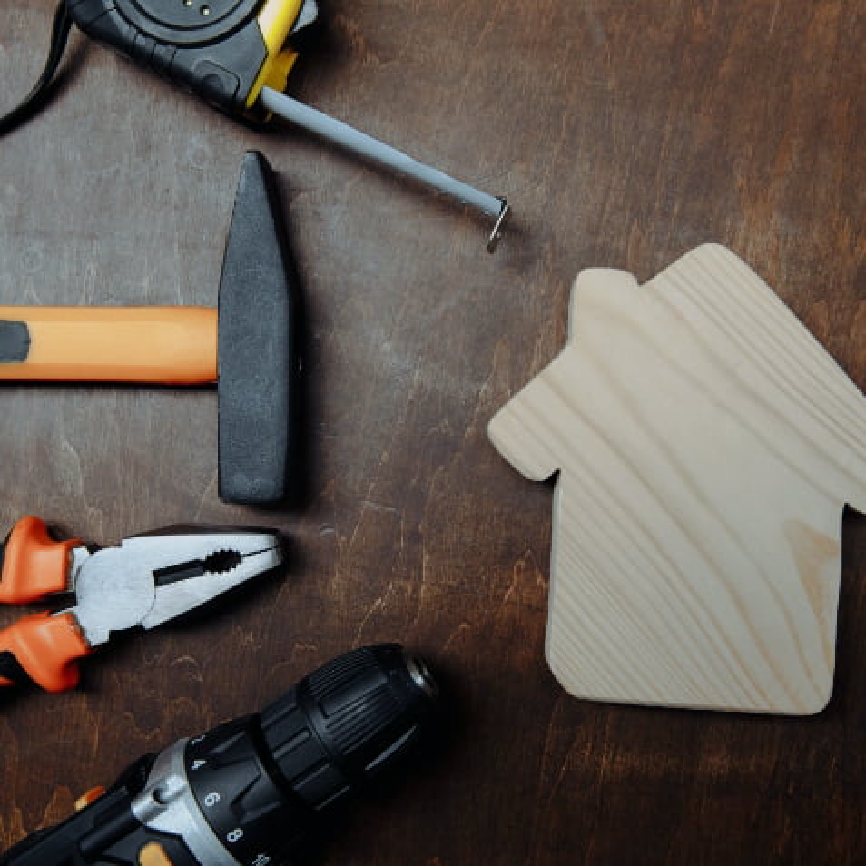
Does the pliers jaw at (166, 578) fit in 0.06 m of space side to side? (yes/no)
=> Yes
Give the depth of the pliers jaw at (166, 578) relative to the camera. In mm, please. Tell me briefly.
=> The pliers jaw at (166, 578) appears at a camera distance of 436 mm.
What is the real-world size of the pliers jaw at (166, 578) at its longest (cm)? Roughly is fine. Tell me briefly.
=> Lengthwise, the pliers jaw at (166, 578) comes in at around 7 cm.
